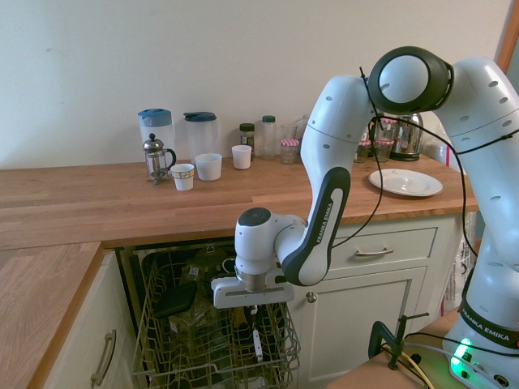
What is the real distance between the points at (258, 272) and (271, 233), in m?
0.097
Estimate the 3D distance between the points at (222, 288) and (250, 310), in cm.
11.4
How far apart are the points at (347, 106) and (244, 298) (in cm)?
49.6
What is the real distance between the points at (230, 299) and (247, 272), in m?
0.103
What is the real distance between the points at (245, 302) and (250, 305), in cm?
2.5
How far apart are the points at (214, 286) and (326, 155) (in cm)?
40.3
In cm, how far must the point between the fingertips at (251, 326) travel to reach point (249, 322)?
3.2
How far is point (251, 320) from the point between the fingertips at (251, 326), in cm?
3.6
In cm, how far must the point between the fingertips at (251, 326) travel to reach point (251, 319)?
3.9
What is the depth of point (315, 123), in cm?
59.6
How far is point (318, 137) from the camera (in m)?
0.601
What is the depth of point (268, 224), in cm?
67.9
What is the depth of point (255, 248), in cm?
68.7
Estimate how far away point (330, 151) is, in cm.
59.6
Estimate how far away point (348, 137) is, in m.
0.581
